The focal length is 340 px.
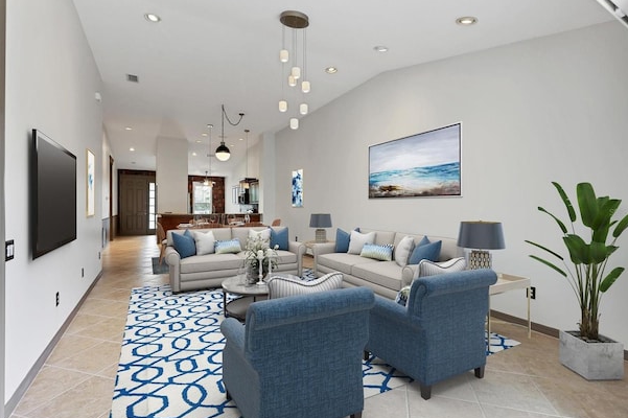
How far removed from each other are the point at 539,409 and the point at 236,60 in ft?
16.4

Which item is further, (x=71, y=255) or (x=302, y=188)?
(x=302, y=188)

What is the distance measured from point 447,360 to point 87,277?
4675 mm

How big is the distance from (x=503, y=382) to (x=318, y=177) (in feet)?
17.9

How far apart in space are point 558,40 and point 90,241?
247 inches

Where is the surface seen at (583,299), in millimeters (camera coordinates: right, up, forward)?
(2190, -735, 2806)

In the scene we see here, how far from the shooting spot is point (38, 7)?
2.63 m

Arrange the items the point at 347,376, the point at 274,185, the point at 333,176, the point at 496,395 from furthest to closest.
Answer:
the point at 274,185 → the point at 333,176 → the point at 496,395 → the point at 347,376

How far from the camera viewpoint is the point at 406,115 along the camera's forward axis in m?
5.14

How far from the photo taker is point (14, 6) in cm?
219

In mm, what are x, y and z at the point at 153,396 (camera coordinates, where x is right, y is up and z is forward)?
(-1085, -1264, 2307)

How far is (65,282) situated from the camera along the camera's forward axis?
3.50 meters

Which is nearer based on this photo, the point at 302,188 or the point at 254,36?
the point at 254,36

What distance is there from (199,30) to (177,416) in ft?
12.8

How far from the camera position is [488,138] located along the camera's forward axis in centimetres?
406

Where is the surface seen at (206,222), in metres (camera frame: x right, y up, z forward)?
(-2.98, -0.36, 9.51)

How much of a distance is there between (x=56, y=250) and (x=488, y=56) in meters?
5.03

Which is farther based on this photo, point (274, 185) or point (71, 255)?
point (274, 185)

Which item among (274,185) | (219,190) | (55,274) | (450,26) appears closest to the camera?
(55,274)

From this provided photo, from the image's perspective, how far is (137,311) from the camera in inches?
161

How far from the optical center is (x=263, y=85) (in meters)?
5.91

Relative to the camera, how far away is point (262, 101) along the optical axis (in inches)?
268

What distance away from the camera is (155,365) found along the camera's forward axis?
2764mm
